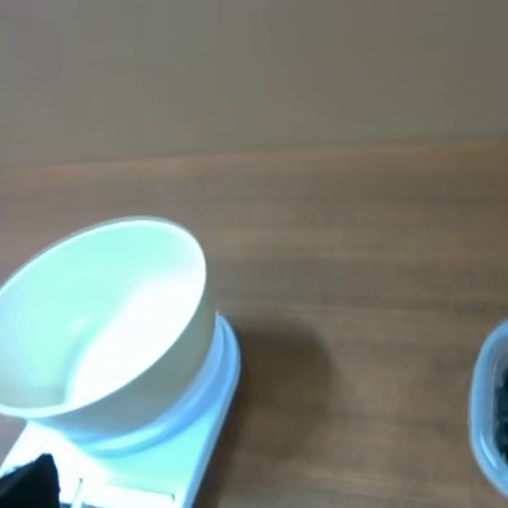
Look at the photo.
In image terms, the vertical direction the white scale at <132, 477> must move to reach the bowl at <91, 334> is up.
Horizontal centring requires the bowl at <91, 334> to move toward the right.
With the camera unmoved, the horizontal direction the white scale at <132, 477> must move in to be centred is right.
